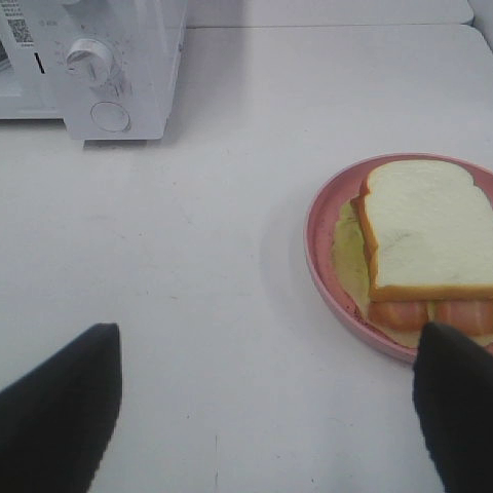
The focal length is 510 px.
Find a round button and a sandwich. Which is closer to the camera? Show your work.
Round button: at (111, 117), depth ~ 49.7 cm
Sandwich: at (421, 254), depth ~ 38.1 cm
Compare the depths: 38.1 < 49.7
Closer: sandwich
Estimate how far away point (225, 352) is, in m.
0.389
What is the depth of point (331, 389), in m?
0.370
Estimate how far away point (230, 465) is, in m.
0.338
